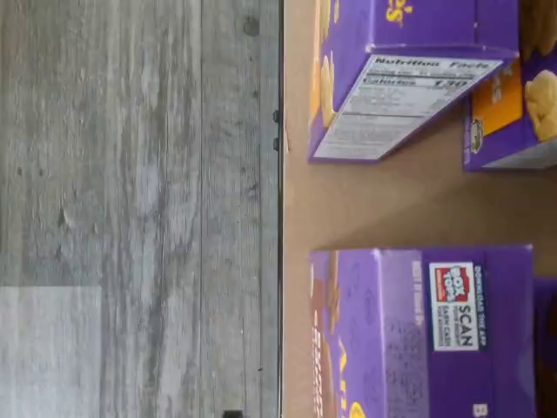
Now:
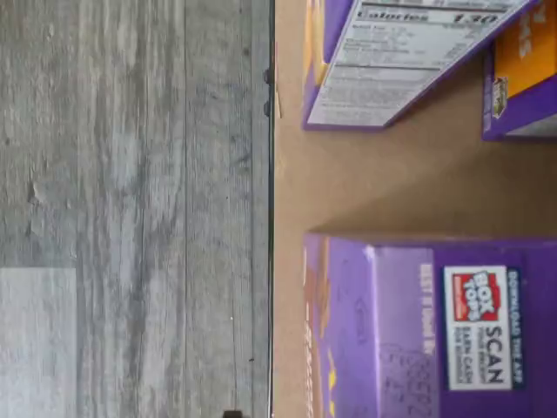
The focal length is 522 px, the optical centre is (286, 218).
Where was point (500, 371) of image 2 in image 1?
[470, 337]
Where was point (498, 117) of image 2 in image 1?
[476, 152]
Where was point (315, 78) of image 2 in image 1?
[323, 122]
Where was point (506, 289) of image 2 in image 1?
[473, 279]
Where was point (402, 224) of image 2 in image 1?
[395, 244]
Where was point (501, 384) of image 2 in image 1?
[471, 346]
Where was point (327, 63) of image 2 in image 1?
[336, 111]
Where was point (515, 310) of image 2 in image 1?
[480, 293]
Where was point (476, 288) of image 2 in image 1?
[452, 278]
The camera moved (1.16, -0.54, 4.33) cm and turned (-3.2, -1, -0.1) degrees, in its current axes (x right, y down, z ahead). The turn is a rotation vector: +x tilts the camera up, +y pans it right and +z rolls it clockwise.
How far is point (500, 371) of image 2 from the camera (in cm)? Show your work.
In image 1: (470, 337)
Lens distortion: small
Without the rotation = (470, 337) rotated by (3.2, 1, 0.1) degrees = (478, 308)
Disparity in y = 308 - 371 = -63 px
Pixels from centre = 308 - 218 = 90 px
Depth = (focal length * move down - pixels from centre * move ahead) / disparity = (522 * (-0.54) - 90 * 4.33) / (-63) = (-281.88 - 389.7) / (-63) = -671.58 / (-63) = 10.7 cm
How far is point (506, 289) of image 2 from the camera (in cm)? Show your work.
In image 1: (473, 279)
Lens distortion: small
Without the rotation = (473, 279) rotated by (3.2, 1, 0.1) degrees = (482, 250)
Disparity in y = 250 - 289 = -39 px
Pixels from centre = 250 - 218 = 32 px
Depth = (focal length * move down - pixels from centre * move ahead) / disparity = (522 * (-0.54) - 32 * 4.33) / (-39) = (-281.88 - 138.56) / (-39) = -420.44 / (-39) = 10.8 cm
